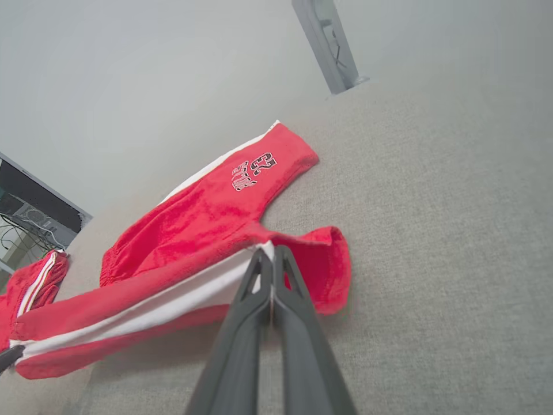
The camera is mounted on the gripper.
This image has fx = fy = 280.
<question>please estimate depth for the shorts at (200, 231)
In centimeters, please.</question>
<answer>Estimated at 32.1 cm.</answer>
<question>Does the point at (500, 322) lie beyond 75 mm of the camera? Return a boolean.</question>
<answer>True</answer>
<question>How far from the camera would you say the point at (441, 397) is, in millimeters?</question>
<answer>Depth: 140 mm.</answer>
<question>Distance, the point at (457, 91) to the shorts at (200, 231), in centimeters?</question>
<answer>approx 29.8 cm</answer>
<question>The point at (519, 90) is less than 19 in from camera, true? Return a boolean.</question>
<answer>True</answer>
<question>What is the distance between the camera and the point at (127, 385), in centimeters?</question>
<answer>Roughly 25.4 cm.</answer>
